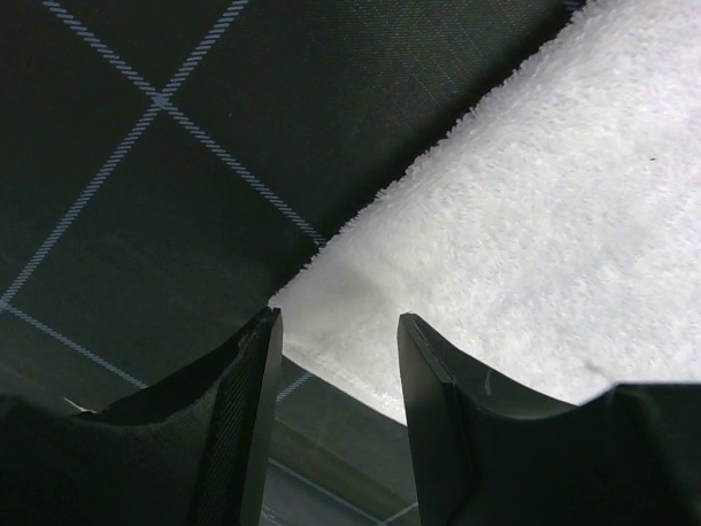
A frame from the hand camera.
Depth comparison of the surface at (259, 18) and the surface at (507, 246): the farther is the surface at (507, 246).
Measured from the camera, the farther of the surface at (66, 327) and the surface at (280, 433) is the surface at (280, 433).
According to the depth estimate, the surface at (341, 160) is 15 cm from the camera.
